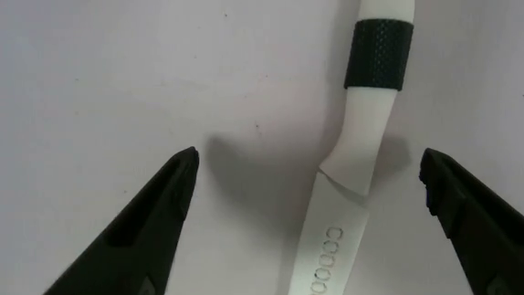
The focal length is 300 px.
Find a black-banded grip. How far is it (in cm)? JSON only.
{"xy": [382, 36], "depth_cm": 11.0}
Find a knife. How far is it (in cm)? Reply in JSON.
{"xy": [370, 67], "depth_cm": 11.4}
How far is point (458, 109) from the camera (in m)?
0.129
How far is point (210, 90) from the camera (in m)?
0.131
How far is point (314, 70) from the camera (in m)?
0.127
